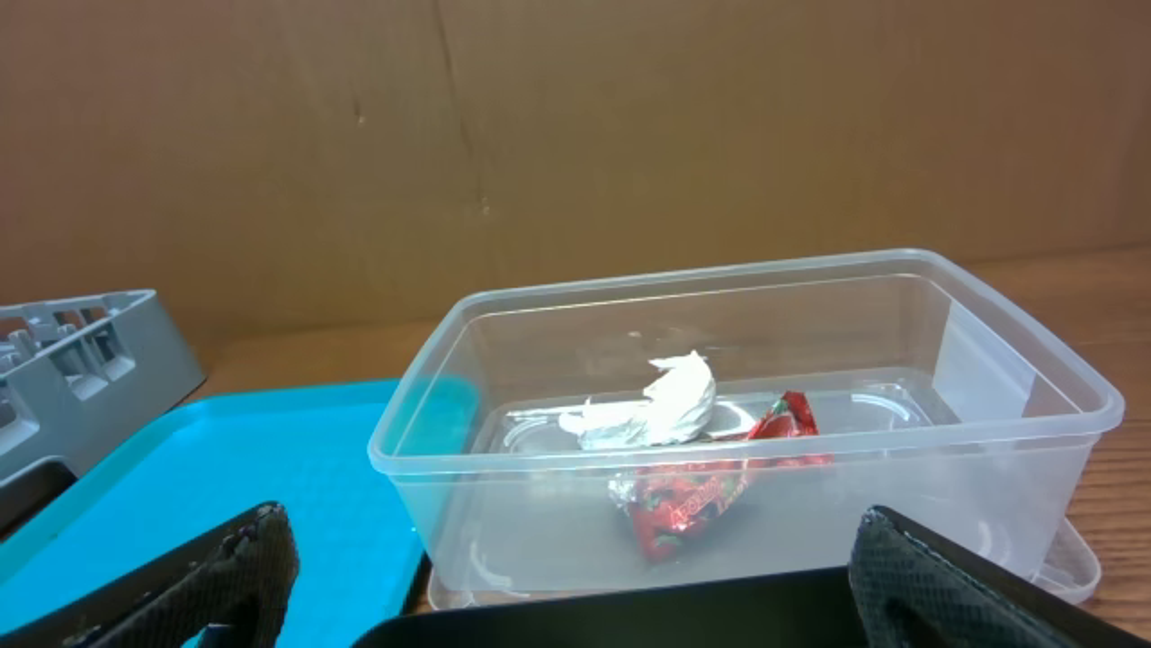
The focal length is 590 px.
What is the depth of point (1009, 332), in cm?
28.9
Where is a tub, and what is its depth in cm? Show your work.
Position in the image: (538, 470)
Opposite edges: (374, 432), (1117, 424)
Size in pixels = √((1117 - 374)² + (432 - 424)²) = 743 px
Physical size ≈ 30.4 cm
Depth = focal length × physical size / size in pixels = 590 × 30.4 / 743 = 24.1 cm
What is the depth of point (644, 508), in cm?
25.8
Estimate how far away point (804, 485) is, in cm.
24.3
